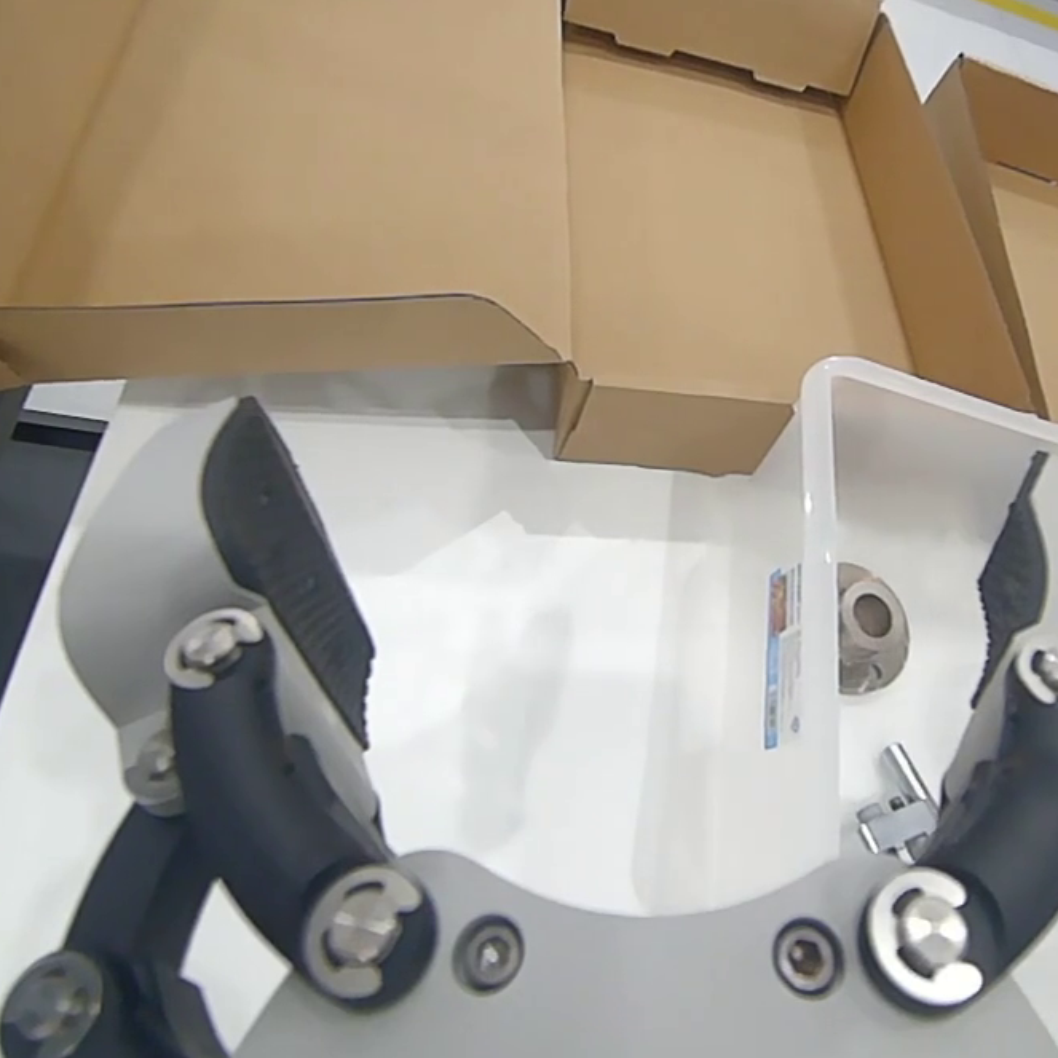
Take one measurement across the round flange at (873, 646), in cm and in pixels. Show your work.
Physical size ≈ 5.0 cm
Edge pixels: (873, 575), (873, 693)
Size in pixels = 693 - 575 = 118 px
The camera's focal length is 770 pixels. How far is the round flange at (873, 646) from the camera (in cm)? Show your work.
Depth = focal length · physical size / size in pixels = 770 · 5.0 / 118 = 32.6 cm
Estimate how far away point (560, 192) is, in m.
0.32
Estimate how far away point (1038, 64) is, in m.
1.89
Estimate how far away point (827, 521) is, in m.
0.25
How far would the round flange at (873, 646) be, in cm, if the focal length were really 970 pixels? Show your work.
Depth = focal length · physical size / size in pixels = 970 · 5.0 / 118 = 41.1 cm
